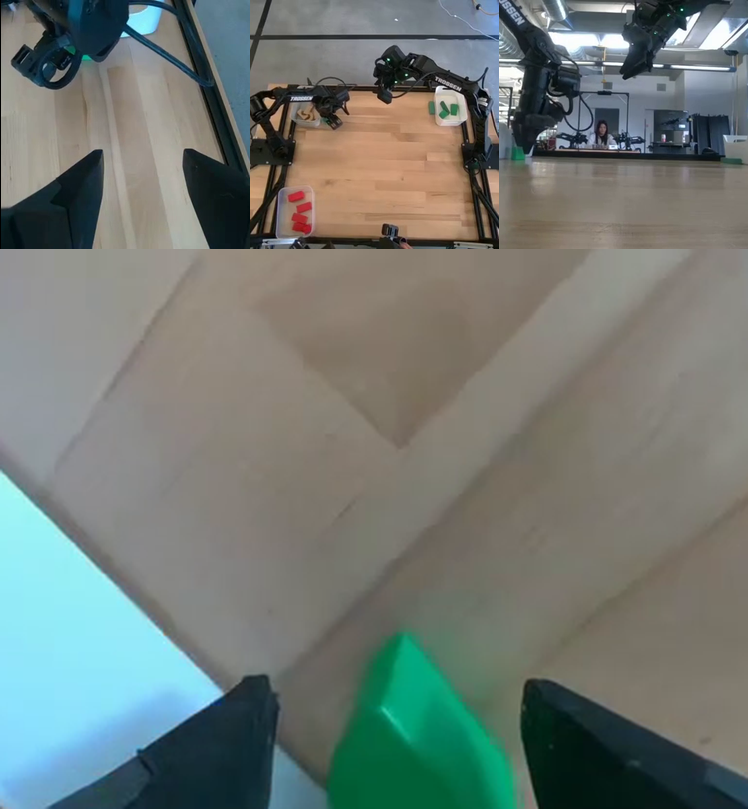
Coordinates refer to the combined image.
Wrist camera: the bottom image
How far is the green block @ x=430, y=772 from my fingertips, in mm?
Close to 11mm.
